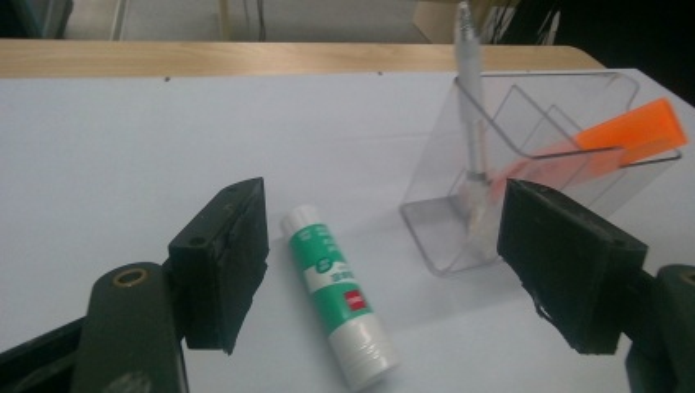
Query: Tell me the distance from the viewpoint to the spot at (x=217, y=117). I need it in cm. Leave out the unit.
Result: 28.2
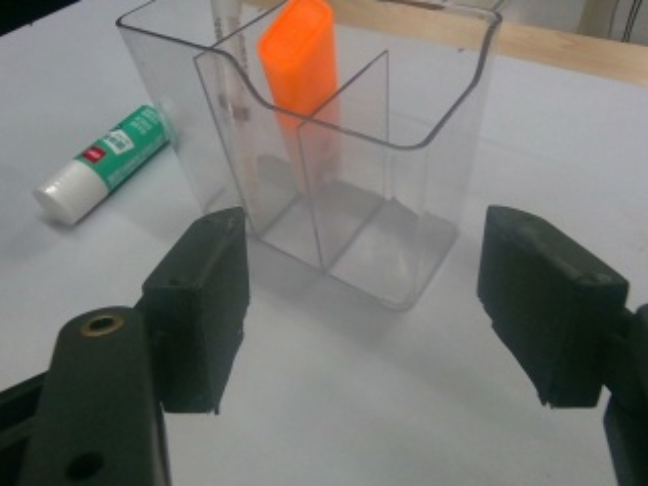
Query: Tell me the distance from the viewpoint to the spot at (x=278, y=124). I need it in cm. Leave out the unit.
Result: 14.7
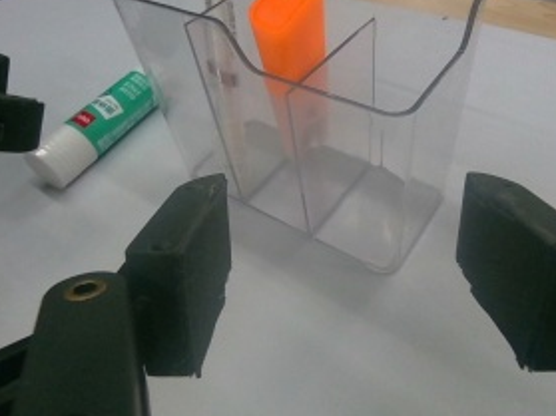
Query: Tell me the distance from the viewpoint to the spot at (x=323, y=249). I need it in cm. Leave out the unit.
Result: 20.0
